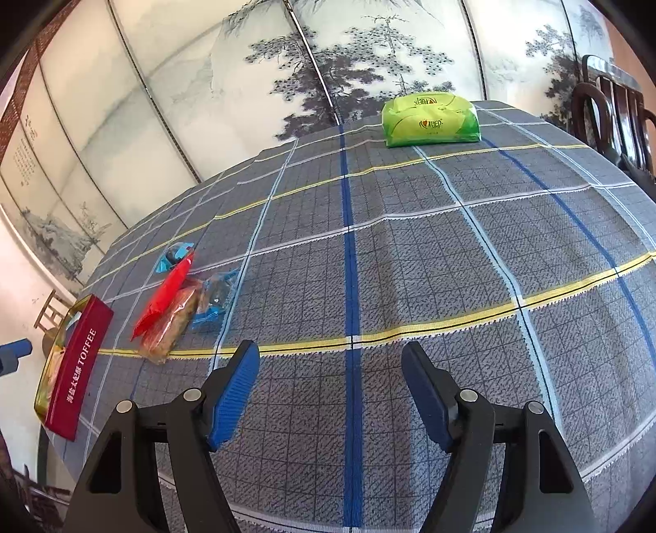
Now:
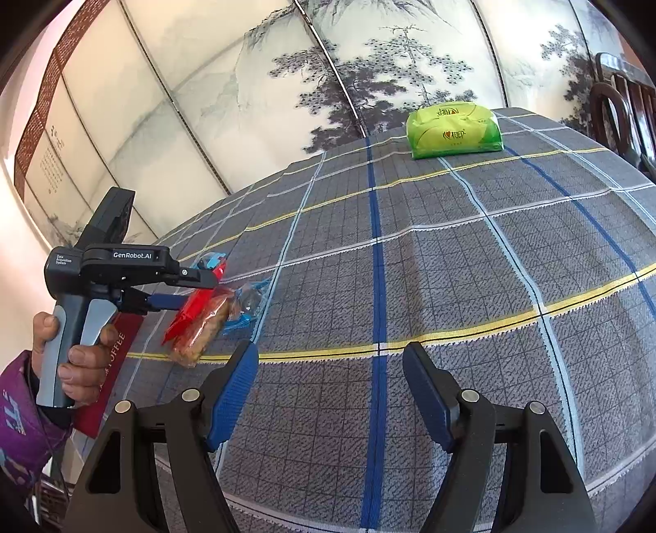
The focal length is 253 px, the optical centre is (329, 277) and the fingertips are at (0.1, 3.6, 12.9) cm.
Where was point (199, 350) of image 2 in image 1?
[168, 345]
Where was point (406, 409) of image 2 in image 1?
[382, 404]
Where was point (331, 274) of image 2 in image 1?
[301, 263]
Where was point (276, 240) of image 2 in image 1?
[245, 228]
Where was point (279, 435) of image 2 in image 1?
[253, 433]
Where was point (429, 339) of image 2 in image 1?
[404, 331]
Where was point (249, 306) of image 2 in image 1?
[217, 298]
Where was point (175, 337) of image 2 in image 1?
[144, 332]
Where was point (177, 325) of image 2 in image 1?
[146, 319]
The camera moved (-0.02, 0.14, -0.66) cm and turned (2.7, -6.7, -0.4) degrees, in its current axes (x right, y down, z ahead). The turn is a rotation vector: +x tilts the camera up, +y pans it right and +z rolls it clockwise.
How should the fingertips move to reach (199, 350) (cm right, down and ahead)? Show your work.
Same point in image 1: (168, 345)
Lens distortion: too large to triangulate
Depth ≈ 20.3 cm
Right of the camera ≈ -11.9 cm
Down from the camera ≈ 6.6 cm
Offset = (right, down, depth) - fingertips = (-11.9, 6.6, 20.3) - (0.1, 3.6, 12.9) = (-12.0, 3.0, 7.4) cm
If I closed now, would that point be between the fingertips? no
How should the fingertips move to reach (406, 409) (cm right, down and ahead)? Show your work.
Same point in image 1: (382, 404)
Lens distortion: too large to triangulate
Depth ≈ 11.3 cm
Right of the camera ≈ 4.0 cm
Down from the camera ≈ 6.8 cm
Offset = (right, down, depth) - fingertips = (4.0, 6.8, 11.3) - (0.1, 3.6, 12.9) = (3.9, 3.2, -1.6) cm
If I closed now, would that point be between the fingertips? no
